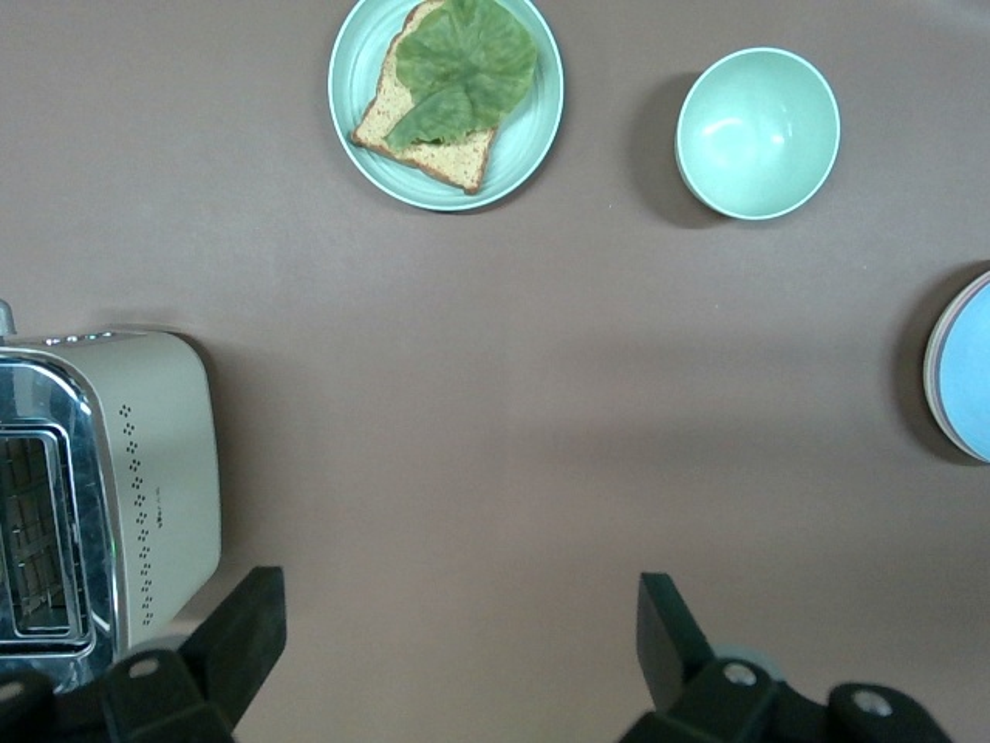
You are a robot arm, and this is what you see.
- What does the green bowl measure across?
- Approximately 130 millimetres
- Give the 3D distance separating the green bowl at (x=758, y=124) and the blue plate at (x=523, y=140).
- Approximately 207 millimetres
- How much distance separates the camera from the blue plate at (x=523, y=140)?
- Approximately 520 millimetres
